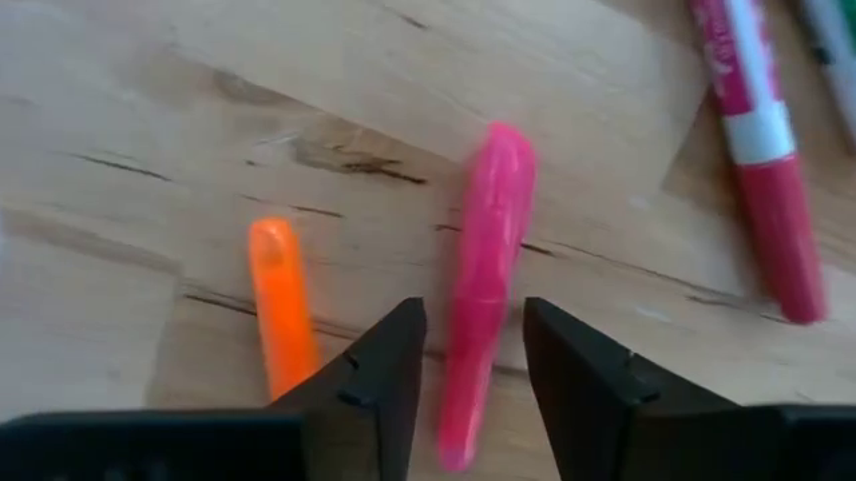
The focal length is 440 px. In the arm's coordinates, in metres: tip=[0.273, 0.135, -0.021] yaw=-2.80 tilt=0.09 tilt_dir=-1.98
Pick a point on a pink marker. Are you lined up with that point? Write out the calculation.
Pink marker: at (478, 279)
Going straight down, the gripper lands at: (476, 316)
Error right in the image ≈ -0.001 m
Error up in the image ≈ 0.013 m
Image right, in the arm's axes = (cos(yaw), sin(yaw)) = (cos(-2.80), sin(-2.80)) = (-0.942, -0.335)
Image up, in the arm's axes = (-sin(yaw), cos(yaw)) = (0.335, -0.942)
Move = error right × image right + error up × image up = -0.001 × (-0.942, -0.335) + 0.013 × (0.335, -0.942) = (0.005, -0.012) m
Goal = tip + move = (0.273, 0.135) + (0.005, -0.012) = (0.278, 0.123) m
Length of the move = √(0.005² + (-0.012)²) = 0.013 m
Lined up (within 0.02 m)? 0.013 < 0.02, so yes
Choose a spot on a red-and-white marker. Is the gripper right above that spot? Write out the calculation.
Red-and-white marker: at (757, 152)
Going straight down, the gripper lands at: (476, 316)
Error right in the image ≈ 0.063 m
Error up in the image ≈ 0.041 m
Image right, in the arm's axes = (cos(yaw), sin(yaw)) = (cos(-2.80), sin(-2.80)) = (-0.942, -0.335)
Image up, in the arm's axes = (-sin(yaw), cos(yaw)) = (0.335, -0.942)
Move = error right × image right + error up × image up = 0.063 × (-0.942, -0.335) + 0.041 × (0.335, -0.942) = (-0.046, -0.060) m
Goal = tip + move = (0.273, 0.135) + (-0.046, -0.060) = (0.227, 0.075) m
Length of the move = √((-0.046)² + (-0.060)²) = 0.076 m
Lined up (within 0.02 m)? 0.076 ≥ 0.02, so no
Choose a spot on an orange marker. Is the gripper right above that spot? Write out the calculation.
Orange marker: at (280, 306)
Going straight down, the gripper lands at: (476, 316)
Error right in the image ≈ -0.045 m
Error up in the image ≈ 0.008 m
Image right, in the arm's axes = (cos(yaw), sin(yaw)) = (cos(-2.80), sin(-2.80)) = (-0.942, -0.335)
Image up, in the arm's axes = (-sin(yaw), cos(yaw)) = (0.335, -0.942)
Move = error right × image right + error up × image up = -0.045 × (-0.942, -0.335) + 0.008 × (0.335, -0.942) = (0.045, 0.008) m
Goal = tip + move = (0.273, 0.135) + (0.045, 0.008) = (0.318, 0.143) m
Length of the move = √(0.045² + 0.008²) = 0.046 m
Lined up (within 0.02 m)? 0.046 ≥ 0.02, so no
